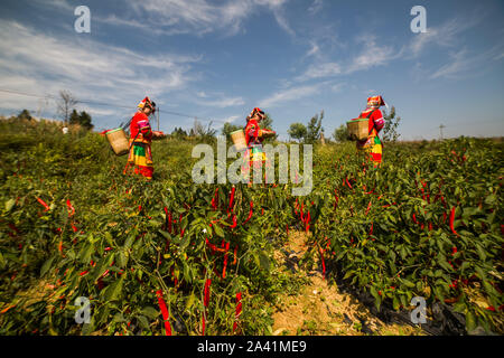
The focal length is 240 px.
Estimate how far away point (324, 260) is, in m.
2.15
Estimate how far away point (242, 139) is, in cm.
380.7
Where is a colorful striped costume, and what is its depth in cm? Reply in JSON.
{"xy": [254, 144], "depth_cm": 381.4}
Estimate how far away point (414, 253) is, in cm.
173.6
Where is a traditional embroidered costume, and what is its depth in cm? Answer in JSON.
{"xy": [141, 141], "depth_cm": 370.4}
